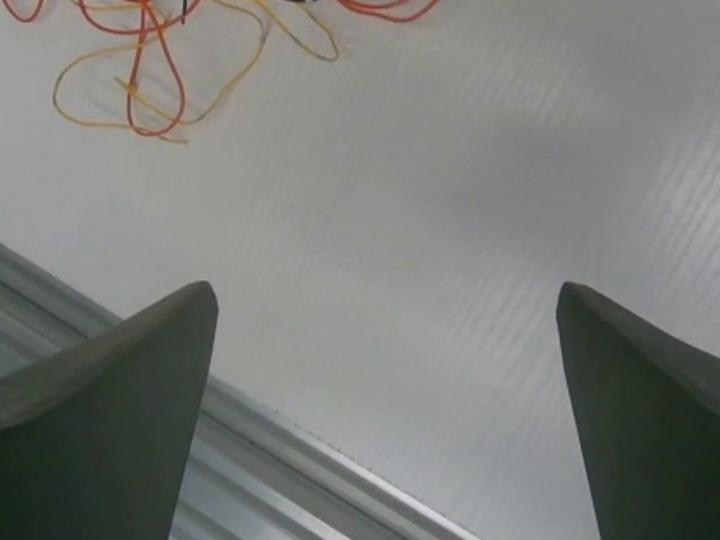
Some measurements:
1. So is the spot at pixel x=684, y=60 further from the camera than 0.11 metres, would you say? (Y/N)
Y.
